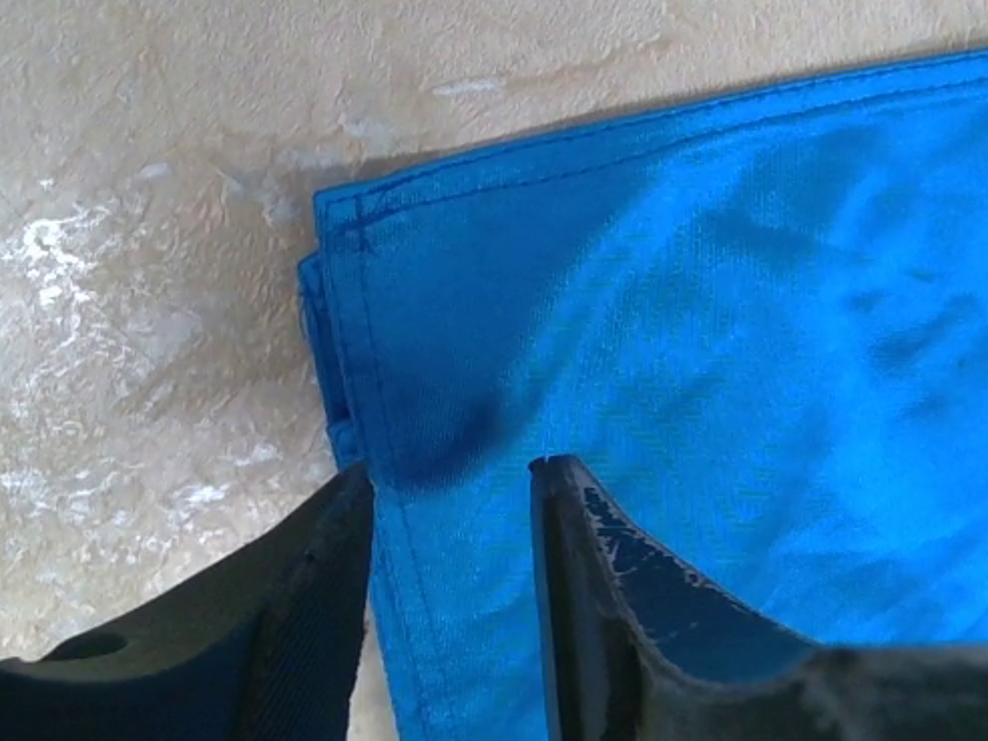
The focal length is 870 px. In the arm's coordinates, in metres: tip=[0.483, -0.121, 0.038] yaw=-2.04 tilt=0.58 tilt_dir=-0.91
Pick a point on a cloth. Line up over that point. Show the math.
Cloth: pixel (878, 304)
Going straight down, the gripper lands at: (444, 430)
Offset right in the picture ≈ 0.095 m
Offset up in the picture ≈ 0.018 m
Picture right, in the arm's axes = (cos(yaw), sin(yaw)) = (cos(-2.04), sin(-2.04)) = (-0.452, -0.892)
Picture up, in the arm's axes = (-sin(yaw), cos(yaw)) = (0.892, -0.452)
Move = offset right * picture right + offset up * picture up = 0.095 * (-0.452, -0.892) + 0.018 * (0.892, -0.452) = (-0.027, -0.093) m
Target = tip + move = (0.483, -0.121) + (-0.027, -0.093) = (0.456, -0.214) m
Distance to move = sqrt((-0.027)^2 + (-0.093)^2) = 0.097 m
Lined up already (within 0.02 m)? 0.097 >= 0.02, so no
